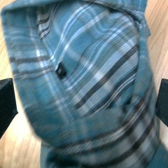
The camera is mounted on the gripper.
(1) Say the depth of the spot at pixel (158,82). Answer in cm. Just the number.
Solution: 16.8
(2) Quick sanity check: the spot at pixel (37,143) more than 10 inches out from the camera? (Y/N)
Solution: N.
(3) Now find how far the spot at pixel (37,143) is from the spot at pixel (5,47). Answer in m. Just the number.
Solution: 0.161
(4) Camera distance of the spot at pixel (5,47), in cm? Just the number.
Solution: 23.8
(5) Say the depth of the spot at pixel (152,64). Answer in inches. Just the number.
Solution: 6.9
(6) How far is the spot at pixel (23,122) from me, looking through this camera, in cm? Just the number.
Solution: 19.7
